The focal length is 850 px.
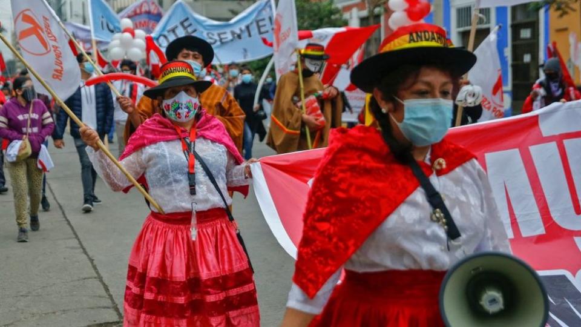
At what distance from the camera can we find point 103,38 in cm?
1351

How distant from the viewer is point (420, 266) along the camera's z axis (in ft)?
8.60

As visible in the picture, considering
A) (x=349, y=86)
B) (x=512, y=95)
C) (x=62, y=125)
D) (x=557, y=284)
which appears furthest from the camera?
(x=512, y=95)

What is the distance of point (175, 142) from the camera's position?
4.64 meters

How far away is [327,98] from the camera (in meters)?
7.72

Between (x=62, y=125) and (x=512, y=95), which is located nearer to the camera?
(x=62, y=125)

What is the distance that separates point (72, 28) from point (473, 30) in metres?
17.5

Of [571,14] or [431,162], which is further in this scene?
[571,14]

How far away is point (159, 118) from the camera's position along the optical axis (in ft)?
15.4

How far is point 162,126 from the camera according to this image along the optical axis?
15.3 feet

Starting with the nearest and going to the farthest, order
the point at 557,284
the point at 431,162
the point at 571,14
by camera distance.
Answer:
the point at 431,162 → the point at 557,284 → the point at 571,14

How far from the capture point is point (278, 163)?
15.9ft

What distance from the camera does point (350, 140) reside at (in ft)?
8.67

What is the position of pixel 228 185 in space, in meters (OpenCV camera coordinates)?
(-0.36, 0.13, 4.90)

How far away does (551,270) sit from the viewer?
174 inches

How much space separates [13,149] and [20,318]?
3.37 meters

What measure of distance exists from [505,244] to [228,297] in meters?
2.04

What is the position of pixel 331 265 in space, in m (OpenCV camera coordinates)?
(0.12, 0.31, 2.57)

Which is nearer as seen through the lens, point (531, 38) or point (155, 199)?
point (155, 199)

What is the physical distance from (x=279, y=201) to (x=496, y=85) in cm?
533

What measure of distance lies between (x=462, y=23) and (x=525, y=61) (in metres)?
3.03

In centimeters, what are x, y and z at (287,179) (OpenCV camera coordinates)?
(-2, 9, 484)

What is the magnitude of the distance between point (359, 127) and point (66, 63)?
313 cm
